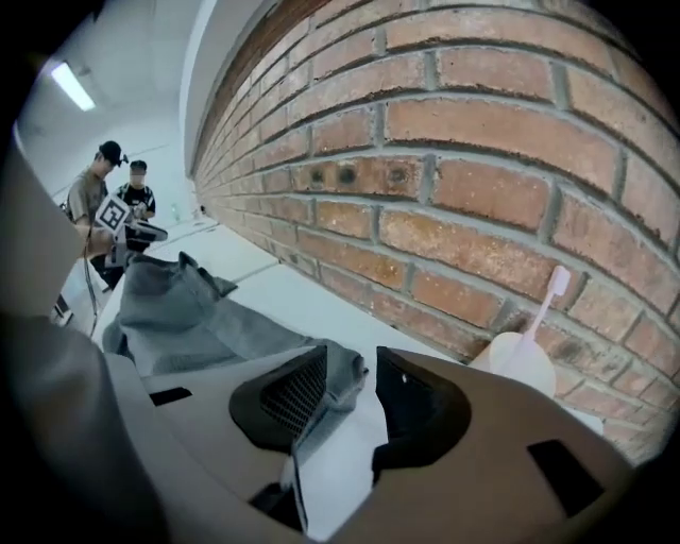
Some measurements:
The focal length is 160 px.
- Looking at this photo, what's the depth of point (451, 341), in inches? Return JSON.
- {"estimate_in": 7.4}
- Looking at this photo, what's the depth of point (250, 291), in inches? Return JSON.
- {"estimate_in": 12.7}
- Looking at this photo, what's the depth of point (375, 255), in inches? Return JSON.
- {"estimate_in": 8.6}
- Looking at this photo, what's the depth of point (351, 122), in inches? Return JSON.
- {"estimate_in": 6.1}
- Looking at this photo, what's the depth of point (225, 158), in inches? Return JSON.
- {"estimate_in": 18.6}
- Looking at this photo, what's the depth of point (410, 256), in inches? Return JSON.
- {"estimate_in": 7.3}
